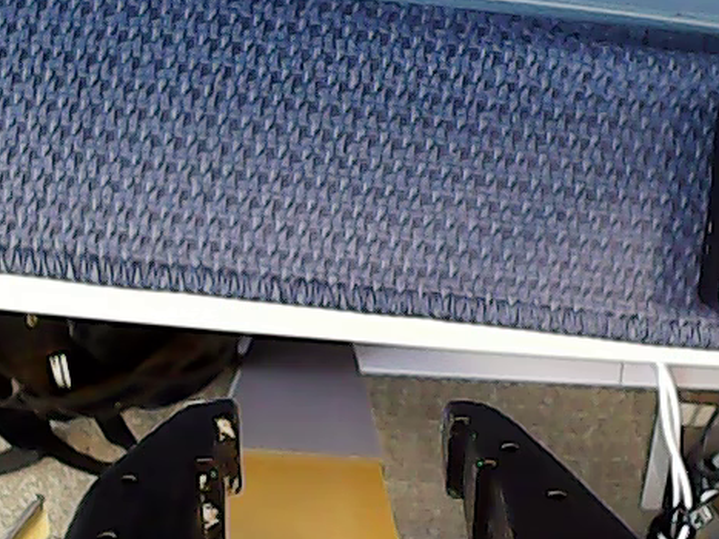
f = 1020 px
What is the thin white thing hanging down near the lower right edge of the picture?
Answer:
A white cable
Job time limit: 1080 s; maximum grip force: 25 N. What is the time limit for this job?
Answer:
1080 s
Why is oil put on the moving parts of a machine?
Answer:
Oil reduces friction and wear between the parts.
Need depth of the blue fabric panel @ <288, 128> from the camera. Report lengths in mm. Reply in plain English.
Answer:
Roughly 294 millimetres from the viewpoint.
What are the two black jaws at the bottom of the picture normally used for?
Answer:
They are used to grip and hold objects.
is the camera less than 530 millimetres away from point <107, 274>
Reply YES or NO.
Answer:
YES
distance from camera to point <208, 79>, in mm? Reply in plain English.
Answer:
That's 291 millimetres.
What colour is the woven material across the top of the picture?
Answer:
The woven material is blue.
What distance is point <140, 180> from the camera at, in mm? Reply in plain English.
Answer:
It's 295 millimetres away.
